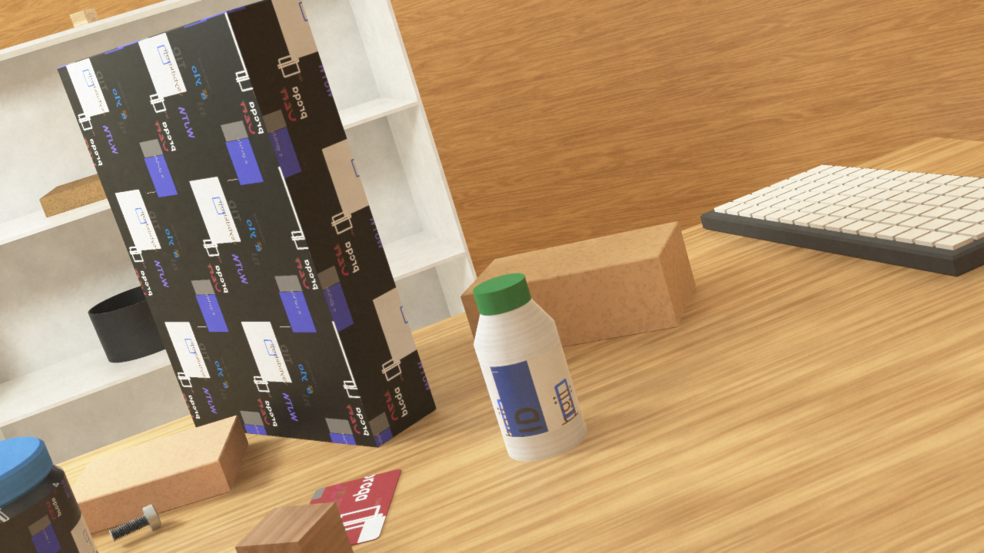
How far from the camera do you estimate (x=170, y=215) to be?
0.83m

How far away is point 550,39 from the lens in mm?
3638

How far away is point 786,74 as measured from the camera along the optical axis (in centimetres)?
336.7

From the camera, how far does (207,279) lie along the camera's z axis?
0.83 meters

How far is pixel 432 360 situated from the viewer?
90.8 cm

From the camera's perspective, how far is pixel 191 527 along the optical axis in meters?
0.73

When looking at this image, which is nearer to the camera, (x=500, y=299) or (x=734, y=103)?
(x=500, y=299)

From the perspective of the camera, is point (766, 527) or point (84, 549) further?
point (84, 549)

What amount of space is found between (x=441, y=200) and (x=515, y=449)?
5.181 ft

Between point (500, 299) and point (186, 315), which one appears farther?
point (186, 315)

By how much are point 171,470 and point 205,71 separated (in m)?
0.25

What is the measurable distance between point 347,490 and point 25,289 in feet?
5.78

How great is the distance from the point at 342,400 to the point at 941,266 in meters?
0.38

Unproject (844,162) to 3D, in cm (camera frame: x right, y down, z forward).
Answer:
(97.3, -31.5, 338.4)

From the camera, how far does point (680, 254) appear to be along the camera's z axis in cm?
86.4

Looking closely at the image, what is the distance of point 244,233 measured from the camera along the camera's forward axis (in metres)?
0.78

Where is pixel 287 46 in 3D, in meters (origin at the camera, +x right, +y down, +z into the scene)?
(-0.122, -0.137, 0.728)
